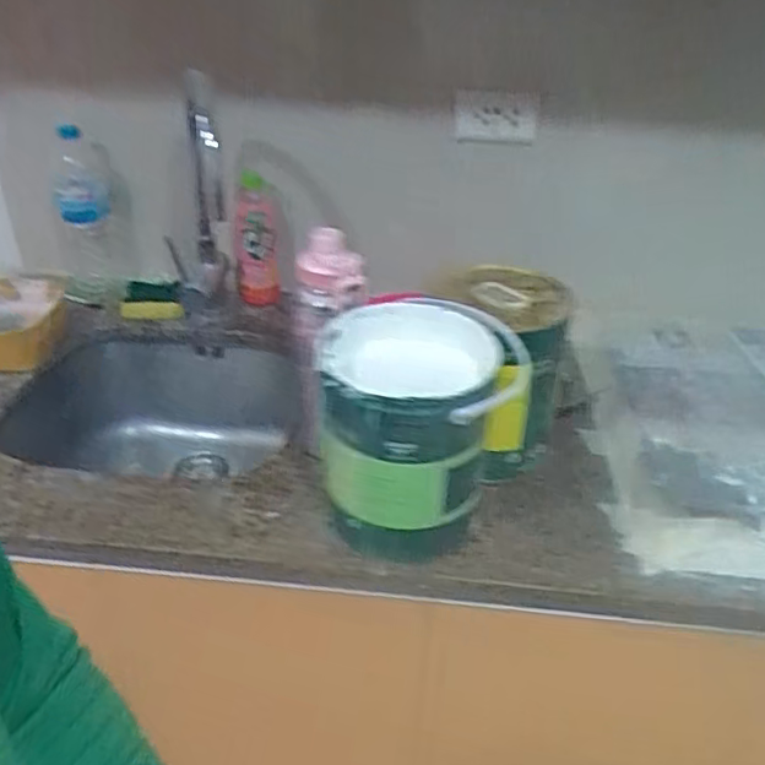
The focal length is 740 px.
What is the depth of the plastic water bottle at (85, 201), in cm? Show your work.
Edge pixels: (78, 126), (77, 277)
True size ≈ 22.0 cm
Size in pixels = √((78 − 77)² + (277 − 126)²) = 151 px
Distance from the camera = focal length × true size / size in pixels = 740 × 22.0 / 151 = 107.8 cm
